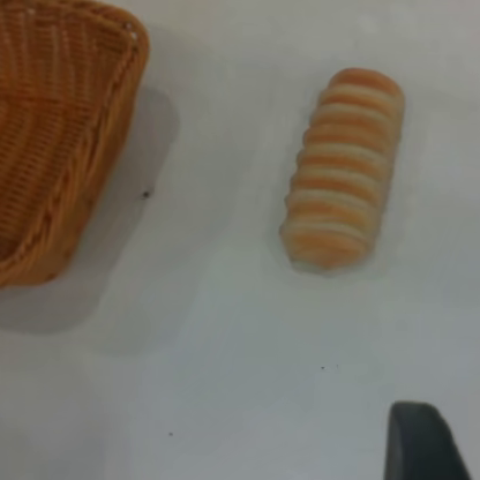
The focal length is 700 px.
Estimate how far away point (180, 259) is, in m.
0.486
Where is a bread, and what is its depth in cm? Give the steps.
Pixel: (344, 169)
Endpoints: (319, 269), (369, 69)
Size in the image = √((369 − 319)² + (269 − 69)²) = 206 px
Physical size ≈ 14.2 cm
Depth = focal length × physical size ÷ size in the image = 700 × 14.2 ÷ 206 = 48.3 cm
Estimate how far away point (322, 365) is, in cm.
44.7
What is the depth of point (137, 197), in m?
0.508
